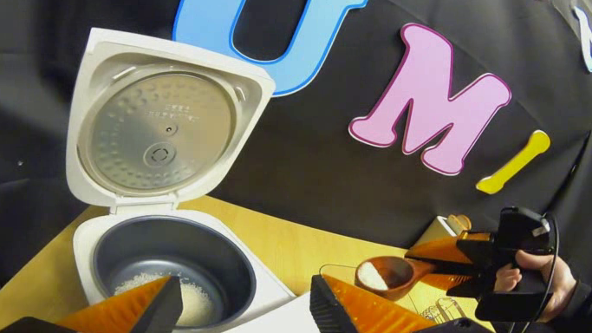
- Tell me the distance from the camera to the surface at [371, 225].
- 769 millimeters
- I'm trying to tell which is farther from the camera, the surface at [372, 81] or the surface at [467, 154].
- the surface at [467, 154]
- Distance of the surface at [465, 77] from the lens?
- 493 millimeters
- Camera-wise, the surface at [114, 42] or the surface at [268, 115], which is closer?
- the surface at [114, 42]
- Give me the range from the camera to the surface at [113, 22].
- 379 millimeters
